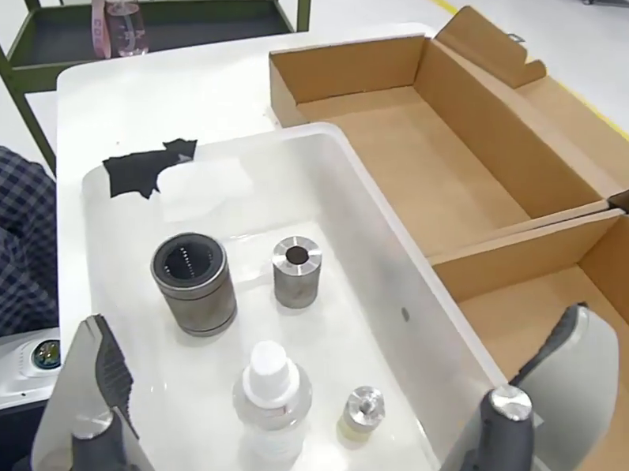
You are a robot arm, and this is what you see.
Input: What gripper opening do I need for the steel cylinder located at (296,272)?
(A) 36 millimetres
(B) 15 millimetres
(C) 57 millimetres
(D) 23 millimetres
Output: A
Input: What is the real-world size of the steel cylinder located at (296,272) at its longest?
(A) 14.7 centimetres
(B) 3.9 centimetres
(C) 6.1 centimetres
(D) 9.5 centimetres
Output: C
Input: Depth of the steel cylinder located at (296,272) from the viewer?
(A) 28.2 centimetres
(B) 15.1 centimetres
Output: A
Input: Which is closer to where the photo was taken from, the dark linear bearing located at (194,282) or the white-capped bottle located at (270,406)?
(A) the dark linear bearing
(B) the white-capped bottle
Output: B
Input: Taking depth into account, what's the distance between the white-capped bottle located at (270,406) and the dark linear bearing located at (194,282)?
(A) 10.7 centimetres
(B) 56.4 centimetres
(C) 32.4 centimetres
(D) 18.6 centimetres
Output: A
